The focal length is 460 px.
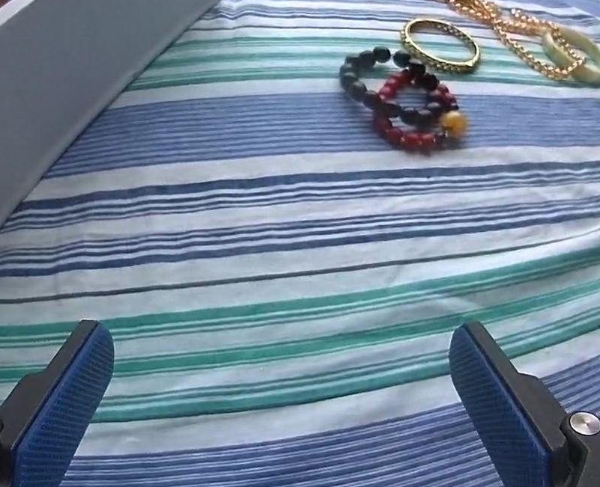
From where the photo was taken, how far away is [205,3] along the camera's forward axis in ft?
1.057

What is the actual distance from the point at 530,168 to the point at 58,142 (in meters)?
0.297

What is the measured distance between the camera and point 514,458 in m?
0.077

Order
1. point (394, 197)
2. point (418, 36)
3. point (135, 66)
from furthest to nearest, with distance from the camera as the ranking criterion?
point (418, 36) → point (135, 66) → point (394, 197)

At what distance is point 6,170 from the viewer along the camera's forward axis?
0.669 feet

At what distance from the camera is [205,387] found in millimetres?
192

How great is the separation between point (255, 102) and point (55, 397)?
0.239m

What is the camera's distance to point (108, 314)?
20.3cm

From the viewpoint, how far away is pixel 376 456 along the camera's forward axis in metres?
0.185

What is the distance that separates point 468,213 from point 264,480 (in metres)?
0.180

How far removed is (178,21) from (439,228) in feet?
0.755

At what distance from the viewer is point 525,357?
0.701ft

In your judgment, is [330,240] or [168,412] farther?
[330,240]

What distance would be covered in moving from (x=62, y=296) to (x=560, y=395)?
25.5 centimetres

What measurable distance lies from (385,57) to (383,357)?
0.694 feet

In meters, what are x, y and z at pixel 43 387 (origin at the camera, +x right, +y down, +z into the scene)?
(-0.051, 0.030, 0.080)

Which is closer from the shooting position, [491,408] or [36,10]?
[491,408]

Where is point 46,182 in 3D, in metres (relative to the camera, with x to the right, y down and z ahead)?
(-0.145, -0.032, 0.234)

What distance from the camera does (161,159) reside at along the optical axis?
0.251 meters

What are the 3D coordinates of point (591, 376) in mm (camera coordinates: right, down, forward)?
(159, 76, 210)

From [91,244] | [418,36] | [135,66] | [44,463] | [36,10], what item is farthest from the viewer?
[418,36]

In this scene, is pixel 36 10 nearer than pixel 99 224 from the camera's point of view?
Yes

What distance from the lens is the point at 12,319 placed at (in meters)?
0.193
